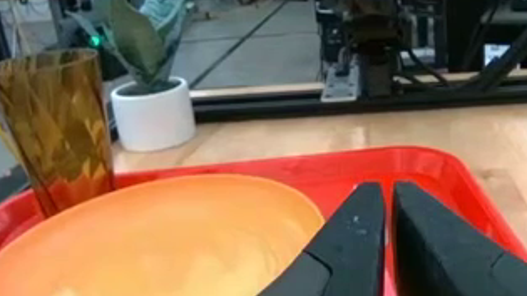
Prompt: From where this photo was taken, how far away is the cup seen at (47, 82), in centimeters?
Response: 45.2 cm.

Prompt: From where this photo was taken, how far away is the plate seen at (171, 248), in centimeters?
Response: 46.3 cm.

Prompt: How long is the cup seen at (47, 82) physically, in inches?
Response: 5.4 in.

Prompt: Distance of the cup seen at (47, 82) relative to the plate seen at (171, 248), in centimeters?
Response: 17.4 cm.

